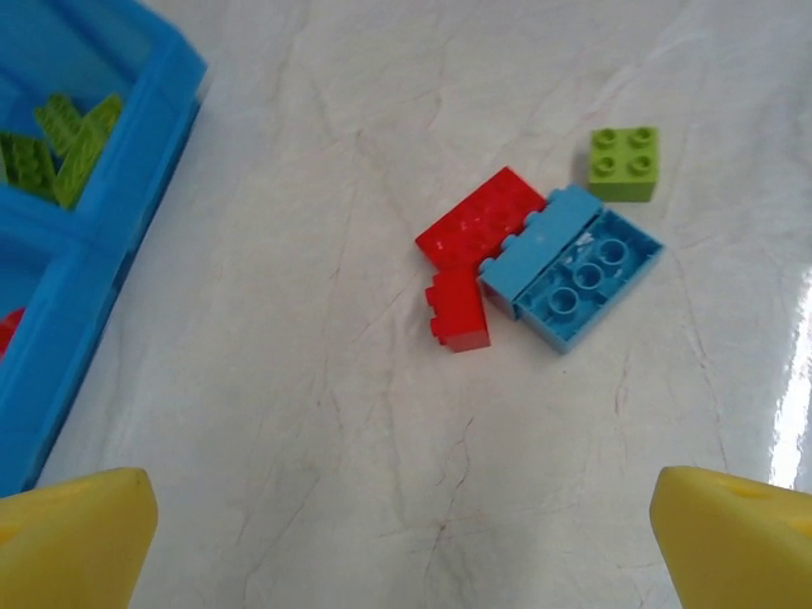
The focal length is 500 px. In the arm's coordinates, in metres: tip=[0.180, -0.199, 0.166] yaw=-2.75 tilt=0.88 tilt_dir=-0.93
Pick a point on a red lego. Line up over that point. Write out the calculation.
Red lego: at (466, 237)
Spot straight below the gripper: (495, 503)
Gap right in the image ≈ -0.002 m
Gap up in the image ≈ 0.126 m
Image right, in the arm's axes = (cos(yaw), sin(yaw)) = (cos(-2.75), sin(-2.75)) = (-0.924, -0.382)
Image up, in the arm's axes = (-sin(yaw), cos(yaw)) = (0.382, -0.924)
Move = gap right × image right + gap up × image up = -0.002 × (-0.924, -0.382) + 0.126 × (0.382, -0.924) = (0.050, -0.116) m
Target = tip + move = (0.180, -0.199) + (0.050, -0.116) = (0.230, -0.315) m
Length of the move = √(0.050² + (-0.116)²) = 0.126 m
Lined up already (within 0.02 m)? 0.126 ≥ 0.02, so no
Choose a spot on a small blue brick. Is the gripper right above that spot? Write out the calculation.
Small blue brick: at (530, 250)
Spot straight below the gripper: (495, 503)
Gap right in the image ≈ 0.029 m
Gap up in the image ≈ 0.108 m
Image right, in the arm's axes = (cos(yaw), sin(yaw)) = (cos(-2.75), sin(-2.75)) = (-0.924, -0.382)
Image up, in the arm's axes = (-sin(yaw), cos(yaw)) = (0.382, -0.924)
Move = gap right × image right + gap up × image up = 0.029 × (-0.924, -0.382) + 0.108 × (0.382, -0.924) = (0.014, -0.111) m
Target = tip + move = (0.180, -0.199) + (0.014, -0.111) = (0.194, -0.310) m
Length of the move = √(0.014² + (-0.111)²) = 0.112 m
Lined up (within 0.02 m)? 0.112 ≥ 0.02, so no
